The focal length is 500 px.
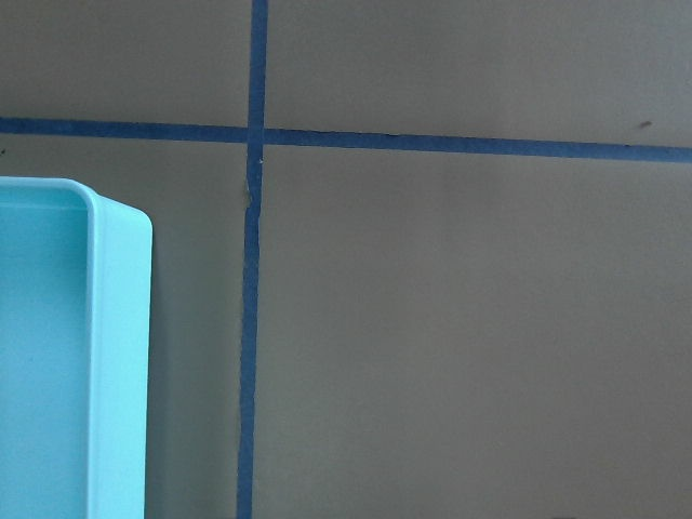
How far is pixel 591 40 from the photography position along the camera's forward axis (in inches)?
13.08

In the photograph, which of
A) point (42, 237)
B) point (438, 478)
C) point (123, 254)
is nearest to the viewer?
point (123, 254)

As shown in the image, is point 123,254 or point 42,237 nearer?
point 123,254

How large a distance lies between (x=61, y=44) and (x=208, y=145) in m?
0.112

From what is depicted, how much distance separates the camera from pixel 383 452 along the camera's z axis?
1.108ft

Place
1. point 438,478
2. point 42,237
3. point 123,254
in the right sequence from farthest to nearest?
point 438,478
point 42,237
point 123,254

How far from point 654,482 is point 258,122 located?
36.6cm

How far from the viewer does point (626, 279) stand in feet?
1.115

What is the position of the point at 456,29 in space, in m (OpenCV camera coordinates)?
(0.072, -0.150, 0.328)

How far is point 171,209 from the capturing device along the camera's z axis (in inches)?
12.79

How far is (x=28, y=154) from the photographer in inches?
12.58

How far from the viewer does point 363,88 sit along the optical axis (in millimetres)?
327

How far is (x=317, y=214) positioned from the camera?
1.080ft

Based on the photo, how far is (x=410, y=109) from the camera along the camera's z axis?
32.9 centimetres

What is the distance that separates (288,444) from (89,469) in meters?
0.134

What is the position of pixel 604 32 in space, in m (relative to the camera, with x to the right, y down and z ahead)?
(0.172, -0.150, 0.332)

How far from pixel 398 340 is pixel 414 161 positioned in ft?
0.391

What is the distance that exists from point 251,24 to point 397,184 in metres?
0.140

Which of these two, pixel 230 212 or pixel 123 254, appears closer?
pixel 123 254

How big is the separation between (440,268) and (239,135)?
0.159m

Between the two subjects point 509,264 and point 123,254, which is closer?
point 123,254

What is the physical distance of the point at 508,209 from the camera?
0.334 m

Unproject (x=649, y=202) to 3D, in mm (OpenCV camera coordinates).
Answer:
(205, -37, 338)
